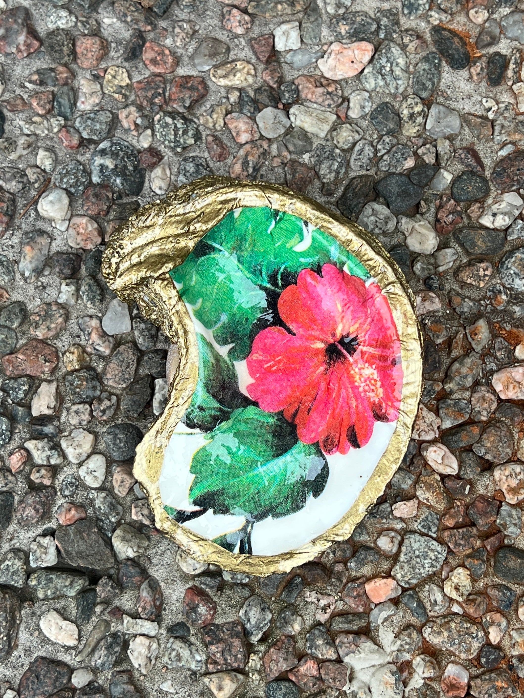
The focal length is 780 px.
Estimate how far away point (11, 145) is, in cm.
15.1
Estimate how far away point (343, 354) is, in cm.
13.6
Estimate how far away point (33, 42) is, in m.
0.150
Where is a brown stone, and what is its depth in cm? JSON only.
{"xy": [319, 90], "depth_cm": 15.3}
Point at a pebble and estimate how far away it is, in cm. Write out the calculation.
Position in the image: (455, 635)
Endpoints: (422, 627), (483, 643)
Span in the image = sqrt((483 - 422)**2 + (643 - 627)**2) = 63 px
Real span ~ 1.2 cm
Depth = focal length * real span / span in the image = 780 * 1.2 / 63 = 14.9 cm
